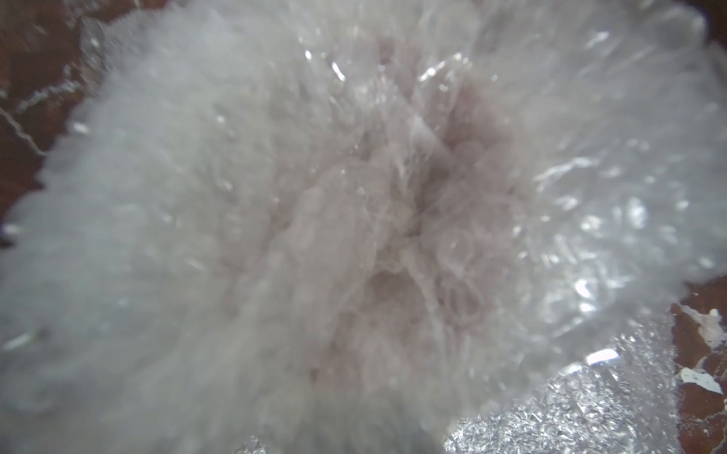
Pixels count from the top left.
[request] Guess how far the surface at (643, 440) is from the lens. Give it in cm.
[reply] 17.1 centimeters
